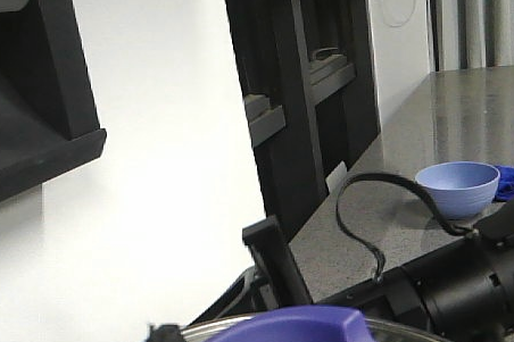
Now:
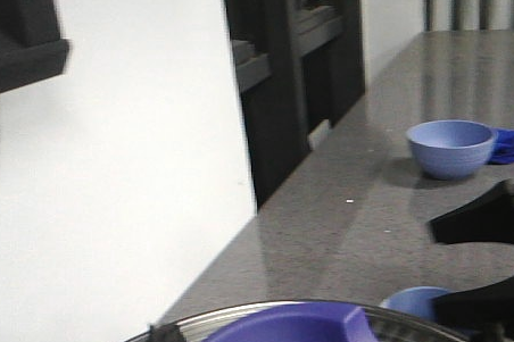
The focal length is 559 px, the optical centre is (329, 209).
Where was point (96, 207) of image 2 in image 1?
[128, 266]
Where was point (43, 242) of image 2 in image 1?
[84, 301]
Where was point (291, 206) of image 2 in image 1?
[308, 252]
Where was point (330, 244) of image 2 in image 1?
[345, 287]
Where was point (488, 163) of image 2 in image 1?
[493, 201]
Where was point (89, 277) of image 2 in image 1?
[124, 331]
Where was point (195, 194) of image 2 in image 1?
[217, 248]
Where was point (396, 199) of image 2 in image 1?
[407, 240]
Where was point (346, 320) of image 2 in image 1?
moved
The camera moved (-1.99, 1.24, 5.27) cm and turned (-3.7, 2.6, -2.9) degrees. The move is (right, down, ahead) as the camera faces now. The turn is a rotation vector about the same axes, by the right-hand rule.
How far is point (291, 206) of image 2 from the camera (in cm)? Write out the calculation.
Match in image 1: (308, 252)
Lens distortion: small
With the camera's turn undone = (308, 252) rotated by (3.7, -2.6, 2.9) degrees = (281, 214)
Parallax in x = 281 - 291 = -10 px
Pixels from centre = 281 - 329 = -48 px
Depth = (focal length × move right - pixels from centre × move ahead) / parallax = (559 × (-1.99) - (-48) × 5.27) / (-10) = (-1112.41 - (-252.96)) / (-10) = -859.45 / (-10) = 85.9 cm
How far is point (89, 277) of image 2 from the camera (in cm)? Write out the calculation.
Match in image 1: (124, 331)
Lens distortion: small
With the camera's turn undone = (124, 331) rotated by (3.7, -2.6, 2.9) degrees = (92, 284)
Parallax in y = 284 - 277 = 7 px, too small to triangulate
Depth by eye ≈ 51.1 cm
